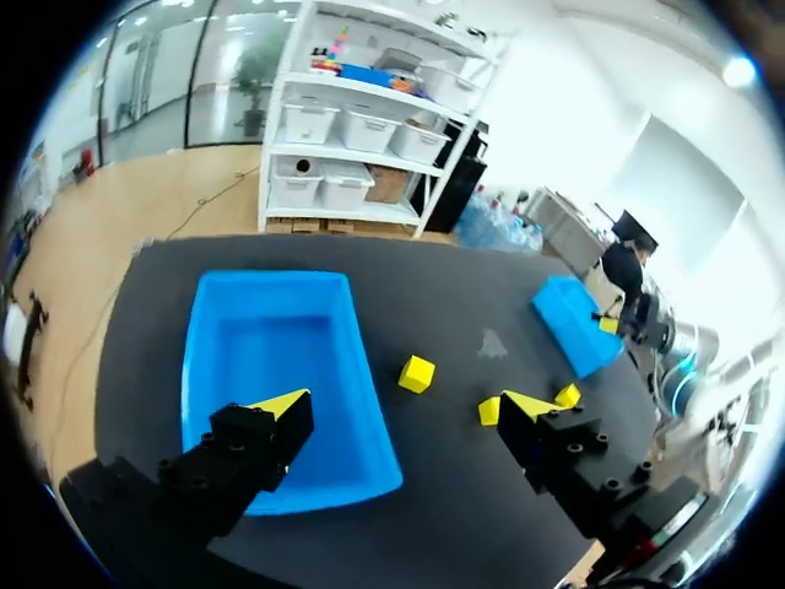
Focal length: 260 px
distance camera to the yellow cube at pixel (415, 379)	11 in
